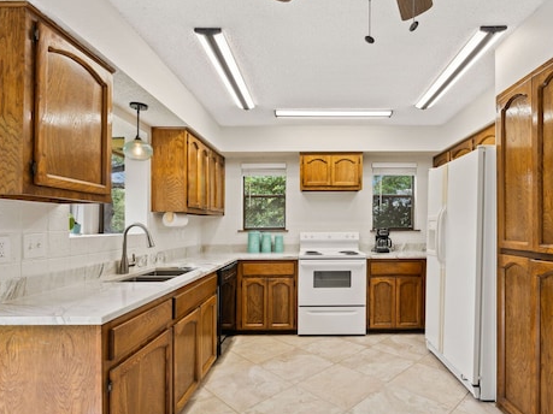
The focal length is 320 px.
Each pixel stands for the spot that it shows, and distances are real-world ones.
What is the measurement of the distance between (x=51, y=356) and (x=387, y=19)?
239 centimetres

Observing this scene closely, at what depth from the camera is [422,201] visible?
405cm

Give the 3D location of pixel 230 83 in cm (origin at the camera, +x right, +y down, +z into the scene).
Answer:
(-35, -101, 275)

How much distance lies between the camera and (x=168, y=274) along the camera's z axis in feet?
8.68

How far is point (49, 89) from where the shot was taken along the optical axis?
59.8 inches

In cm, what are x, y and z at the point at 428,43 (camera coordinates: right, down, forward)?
(104, -110, 211)

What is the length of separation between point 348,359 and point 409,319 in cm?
107

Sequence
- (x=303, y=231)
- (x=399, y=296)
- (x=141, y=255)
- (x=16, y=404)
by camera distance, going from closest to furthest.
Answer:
(x=16, y=404)
(x=141, y=255)
(x=399, y=296)
(x=303, y=231)

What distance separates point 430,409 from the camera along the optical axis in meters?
1.94

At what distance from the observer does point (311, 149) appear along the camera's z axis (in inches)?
154

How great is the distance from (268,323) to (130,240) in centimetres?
172

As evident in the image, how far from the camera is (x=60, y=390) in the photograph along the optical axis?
1.32 m

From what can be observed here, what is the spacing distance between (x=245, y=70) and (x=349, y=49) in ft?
2.84

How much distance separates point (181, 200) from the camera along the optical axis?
3.08 metres

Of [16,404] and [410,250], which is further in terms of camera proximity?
[410,250]

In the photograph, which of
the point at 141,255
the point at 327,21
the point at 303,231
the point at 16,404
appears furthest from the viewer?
the point at 303,231

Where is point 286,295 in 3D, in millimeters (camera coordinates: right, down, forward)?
(131, 1022, 3569)

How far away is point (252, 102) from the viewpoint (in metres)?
3.20

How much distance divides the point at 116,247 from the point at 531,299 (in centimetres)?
281

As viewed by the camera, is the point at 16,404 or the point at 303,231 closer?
the point at 16,404

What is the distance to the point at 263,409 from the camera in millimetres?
2065

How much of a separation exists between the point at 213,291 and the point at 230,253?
4.75 feet

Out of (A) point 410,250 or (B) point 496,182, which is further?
(A) point 410,250
